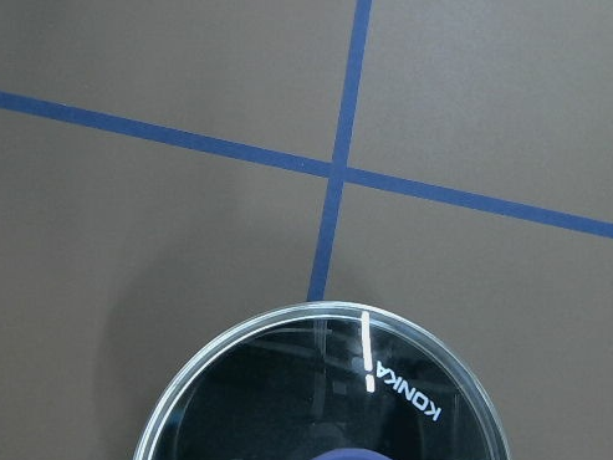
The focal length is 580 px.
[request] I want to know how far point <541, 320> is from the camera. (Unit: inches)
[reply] 14.8 inches.
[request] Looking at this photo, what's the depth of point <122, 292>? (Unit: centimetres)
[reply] 34.2 centimetres.
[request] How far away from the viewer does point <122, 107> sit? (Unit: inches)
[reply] 14.1 inches.
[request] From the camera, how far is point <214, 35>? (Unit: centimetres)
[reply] 37.3 centimetres.
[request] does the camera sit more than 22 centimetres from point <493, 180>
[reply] Yes.
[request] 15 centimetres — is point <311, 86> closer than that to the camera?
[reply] No.
